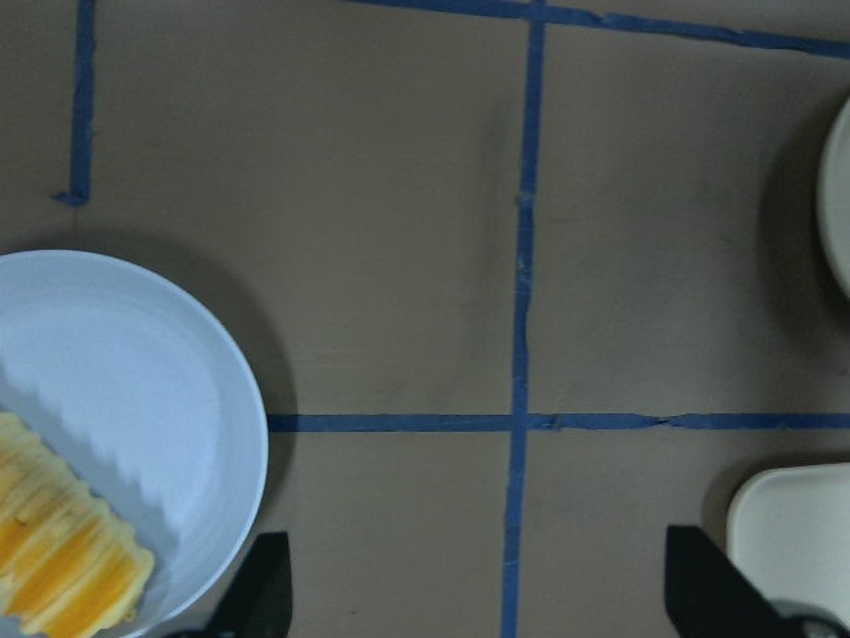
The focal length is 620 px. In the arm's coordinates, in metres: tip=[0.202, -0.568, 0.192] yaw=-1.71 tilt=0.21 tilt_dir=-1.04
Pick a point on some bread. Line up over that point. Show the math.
Bread: at (75, 570)
Spot straight below the gripper: (392, 427)
Gap right in the picture ~ -0.155 m
Gap up in the picture ~ -0.053 m
Picture right, in the arm's axes = (cos(yaw), sin(yaw)) = (cos(-1.71), sin(-1.71)) = (-0.139, -0.990)
Picture up, in the arm's axes = (-sin(yaw), cos(yaw)) = (0.990, -0.139)
Move = gap right * picture right + gap up * picture up = -0.155 * (-0.139, -0.990) + (-0.053) * (0.990, -0.139) = (-0.031, 0.161) m
Target = tip + move = (0.202, -0.568) + (-0.031, 0.161) = (0.171, -0.407) m
Distance to move = sqrt((-0.031)**2 + 0.161**2) = 0.164 m
Lined up already (within 0.02 m)? 0.164 >= 0.02, so no
